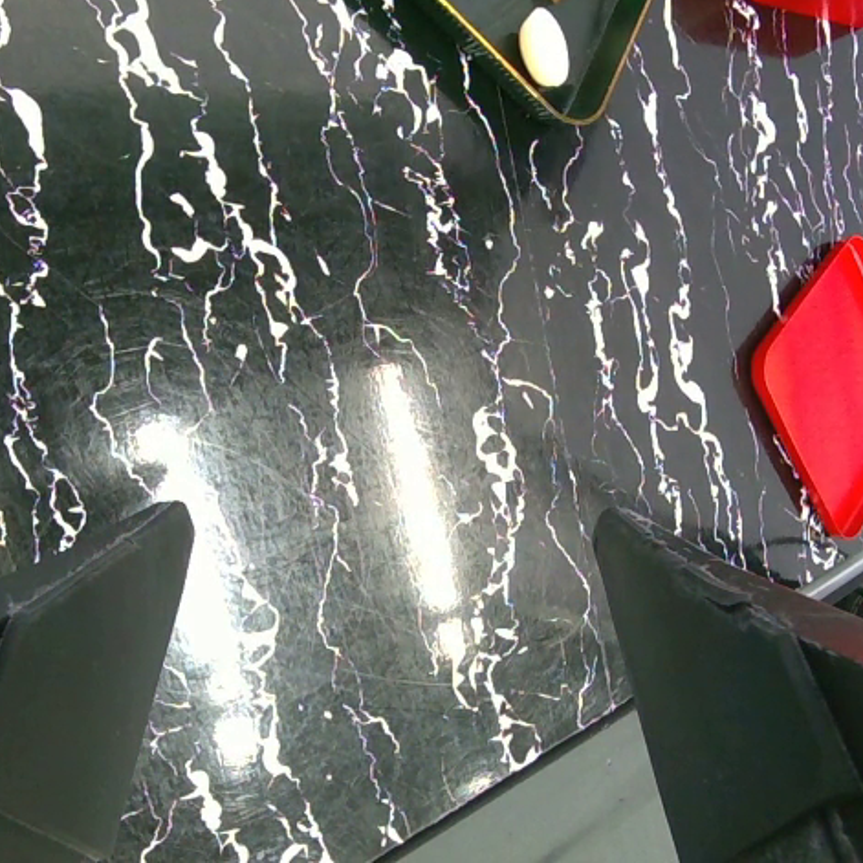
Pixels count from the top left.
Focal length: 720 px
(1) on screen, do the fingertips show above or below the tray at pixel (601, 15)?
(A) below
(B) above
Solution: A
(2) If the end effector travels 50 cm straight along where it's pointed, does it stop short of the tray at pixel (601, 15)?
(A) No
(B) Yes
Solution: A
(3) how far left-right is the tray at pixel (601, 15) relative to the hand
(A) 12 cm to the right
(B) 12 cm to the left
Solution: A
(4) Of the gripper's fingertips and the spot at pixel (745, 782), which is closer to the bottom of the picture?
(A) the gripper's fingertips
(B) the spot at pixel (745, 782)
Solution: B
